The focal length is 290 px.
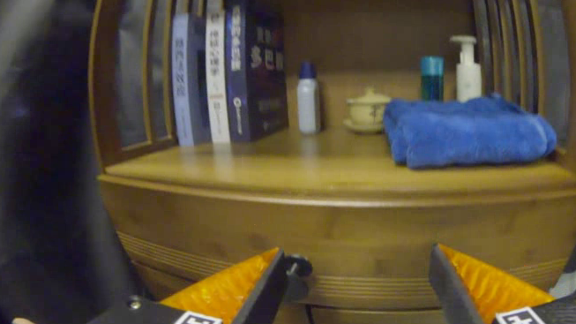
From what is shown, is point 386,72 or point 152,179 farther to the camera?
point 386,72

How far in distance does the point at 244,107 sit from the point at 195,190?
212mm

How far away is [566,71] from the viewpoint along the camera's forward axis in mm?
380

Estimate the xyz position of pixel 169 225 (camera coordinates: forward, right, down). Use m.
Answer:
(0.292, -0.133, 0.079)

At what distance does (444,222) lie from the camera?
0.200 m

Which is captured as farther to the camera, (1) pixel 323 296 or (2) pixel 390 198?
(1) pixel 323 296

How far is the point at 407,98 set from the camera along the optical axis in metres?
0.507

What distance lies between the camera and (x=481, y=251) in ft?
0.648

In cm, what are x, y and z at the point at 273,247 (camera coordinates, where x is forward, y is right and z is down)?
(25.2, -1.7, 8.8)

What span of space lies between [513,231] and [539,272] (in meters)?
0.074

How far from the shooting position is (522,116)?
0.706ft

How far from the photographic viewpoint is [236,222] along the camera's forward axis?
0.842ft

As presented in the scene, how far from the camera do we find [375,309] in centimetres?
24.5

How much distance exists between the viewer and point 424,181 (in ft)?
0.719

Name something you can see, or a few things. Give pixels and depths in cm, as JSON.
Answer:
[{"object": "folded blue towel", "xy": [468, 132], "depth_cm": 21.9}, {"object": "countertop", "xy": [319, 171], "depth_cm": 27.7}, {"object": "small dark knob", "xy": [298, 269], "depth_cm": 23.9}, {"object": "teal container", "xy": [431, 79], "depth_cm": 40.6}, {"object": "lidded cup", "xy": [368, 111], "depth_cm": 42.9}, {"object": "pump bottle", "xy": [468, 69], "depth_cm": 37.5}]

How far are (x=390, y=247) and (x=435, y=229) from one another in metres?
0.041

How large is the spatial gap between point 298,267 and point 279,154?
0.164 meters

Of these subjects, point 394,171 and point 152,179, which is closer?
point 394,171
